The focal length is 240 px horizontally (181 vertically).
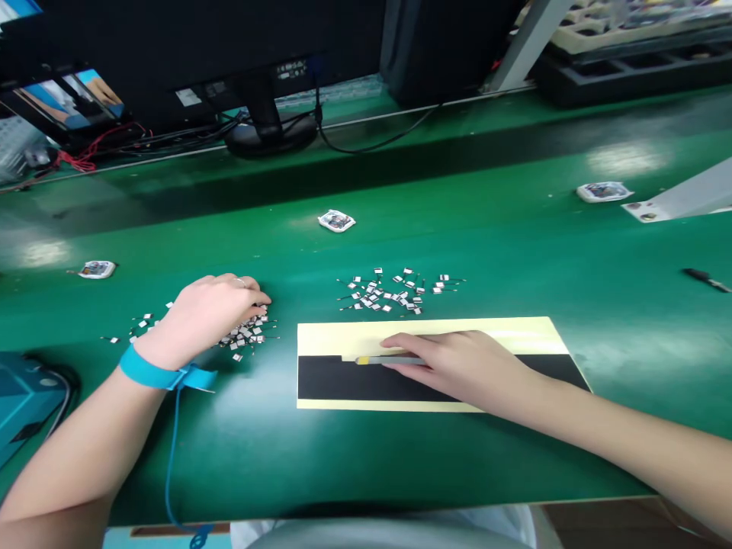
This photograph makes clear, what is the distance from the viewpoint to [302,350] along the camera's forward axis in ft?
0.824

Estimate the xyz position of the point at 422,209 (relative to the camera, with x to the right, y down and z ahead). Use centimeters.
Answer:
(7.7, -12.7, 38.3)

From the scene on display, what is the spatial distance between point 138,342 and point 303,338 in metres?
0.157

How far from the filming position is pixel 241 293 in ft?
0.642

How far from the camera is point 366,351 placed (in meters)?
0.254

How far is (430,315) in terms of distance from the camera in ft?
0.942

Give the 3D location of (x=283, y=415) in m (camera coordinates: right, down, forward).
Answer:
(-0.081, 0.184, 0.216)

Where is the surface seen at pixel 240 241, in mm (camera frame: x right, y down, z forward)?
(-193, -68, 333)

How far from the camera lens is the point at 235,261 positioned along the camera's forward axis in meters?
0.314

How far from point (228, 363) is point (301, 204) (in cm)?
32.9

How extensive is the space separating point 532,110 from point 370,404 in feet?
2.193

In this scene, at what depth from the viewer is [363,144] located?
45.8cm

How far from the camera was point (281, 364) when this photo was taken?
241 mm

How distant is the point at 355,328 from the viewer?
269 mm

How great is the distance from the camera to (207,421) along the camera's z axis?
205mm
